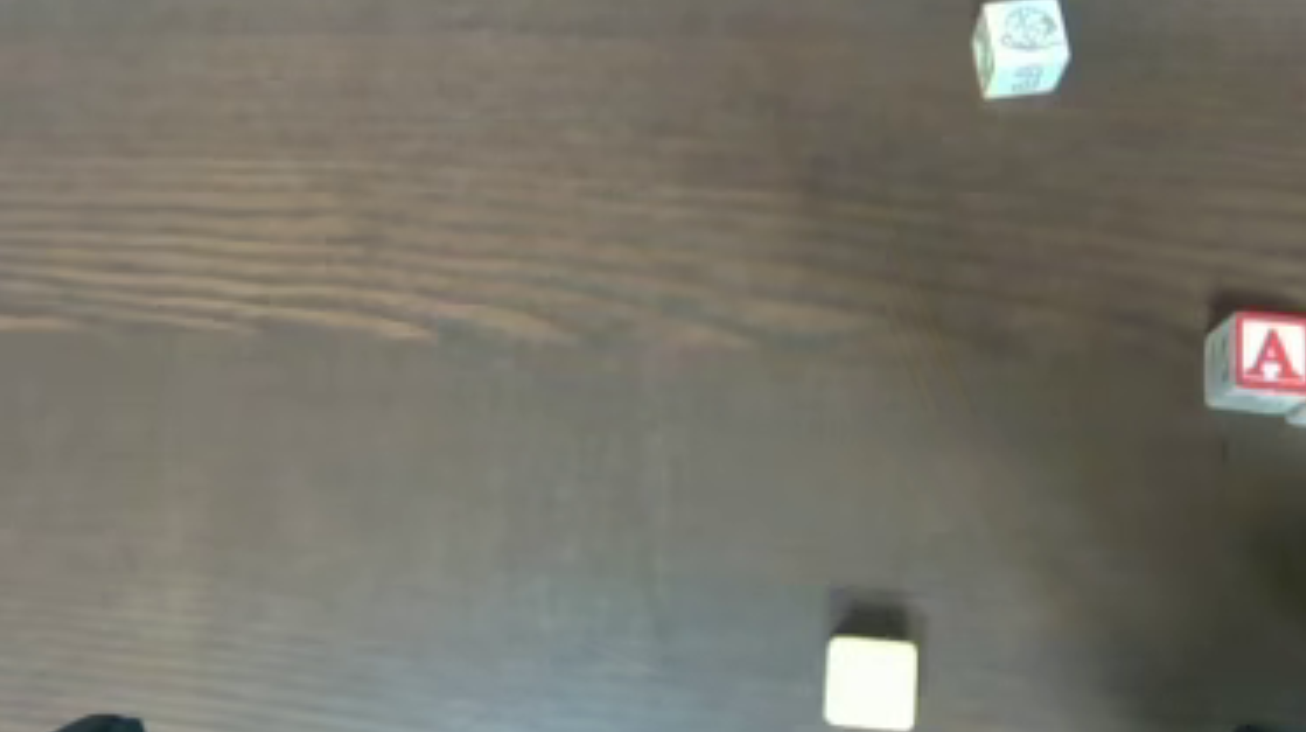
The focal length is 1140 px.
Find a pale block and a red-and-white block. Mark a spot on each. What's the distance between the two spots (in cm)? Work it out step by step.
Pale block: pixel (866, 660), depth ≈ 40.0 cm
Red-and-white block: pixel (1265, 341), depth ≈ 41.5 cm
Gap across the image ≈ 18.7 cm
Depth gap = 41.5 − 40.0 = 1.5 cm
Straight-line distance = √(gap across the image² + depth gap²) = √(18.7² + 1.5²) = 18.8 cm
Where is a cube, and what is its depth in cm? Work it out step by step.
Position in the image: (1024, 54)
Opposite edges: (1016, 2), (1026, 93)
Size in pixels = √((1026 − 1016)² + (93 − 2)²) = 92 px
True size ≈ 3.6 cm
Distance from the camera = focal length × true size / size in pixels = 1140 × 3.6 / 92 = 44.6 cm
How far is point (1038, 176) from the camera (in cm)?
47.4
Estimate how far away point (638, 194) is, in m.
0.49
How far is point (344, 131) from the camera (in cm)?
50.6
